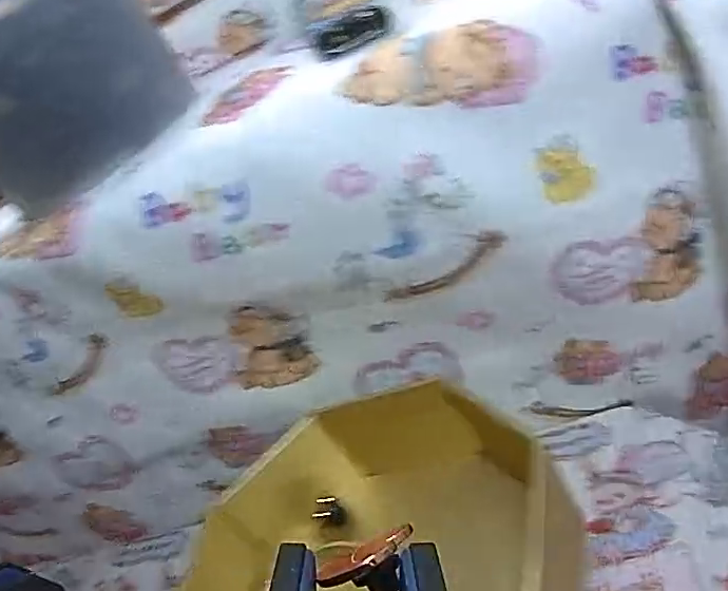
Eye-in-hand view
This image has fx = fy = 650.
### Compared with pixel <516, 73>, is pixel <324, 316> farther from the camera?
yes

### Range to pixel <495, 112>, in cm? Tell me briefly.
Estimated at 15.9 cm.

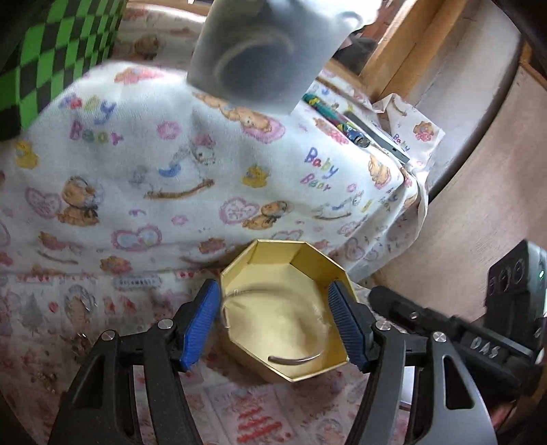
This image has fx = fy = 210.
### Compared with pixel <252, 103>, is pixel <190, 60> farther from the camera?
yes

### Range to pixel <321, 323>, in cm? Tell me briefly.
Estimated at 19.2 cm.

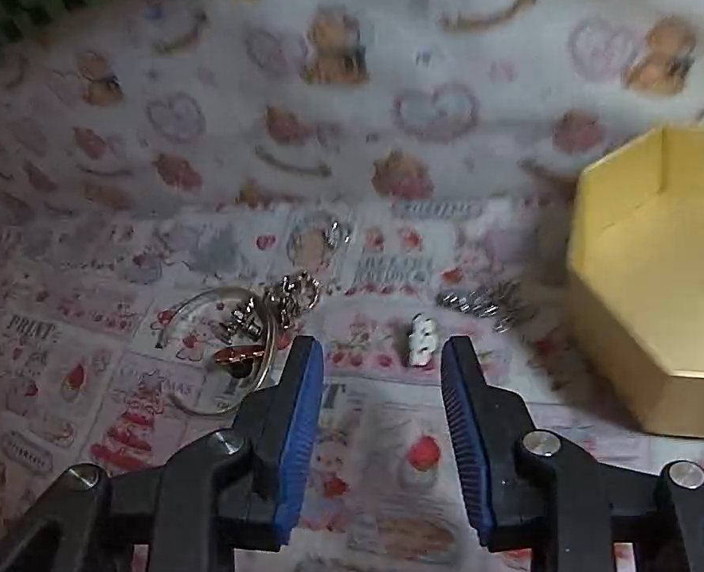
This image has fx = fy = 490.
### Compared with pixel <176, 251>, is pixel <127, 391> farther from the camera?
no

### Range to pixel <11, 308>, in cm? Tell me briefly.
Estimated at 27.3 cm.

